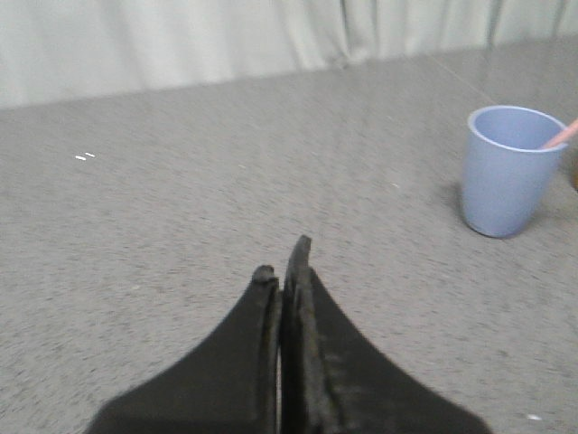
Operator: What's the range from the camera to the spot at column 91, row 238?
Robot: 44.6 cm
Operator: how much deeper in the frame is the spot at column 74, row 39 than the spot at column 255, row 253
Robot: 22.4 cm
Operator: Distance of the spot at column 345, row 99 from the lens?
Robot: 67.1 cm
Operator: How far away from the viewer does the spot at column 147, row 151 sit?
Robot: 57.6 cm
